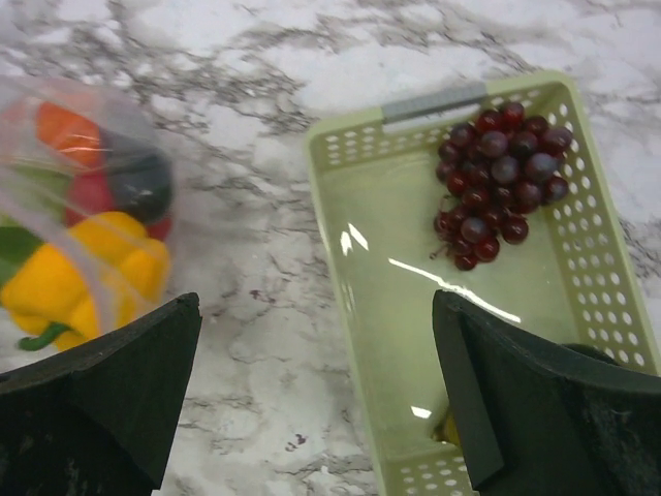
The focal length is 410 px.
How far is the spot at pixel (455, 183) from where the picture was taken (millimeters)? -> 334 millimeters.
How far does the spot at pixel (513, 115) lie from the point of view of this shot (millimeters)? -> Close to 309 millimeters.
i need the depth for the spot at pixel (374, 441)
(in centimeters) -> 27.7 centimeters.
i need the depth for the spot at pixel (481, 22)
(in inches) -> The camera is 15.5 inches from the spot at pixel (481, 22).
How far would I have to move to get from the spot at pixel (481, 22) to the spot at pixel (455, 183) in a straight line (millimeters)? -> Just about 186 millimeters.
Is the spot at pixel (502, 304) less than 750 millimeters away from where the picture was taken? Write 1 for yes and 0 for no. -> 1
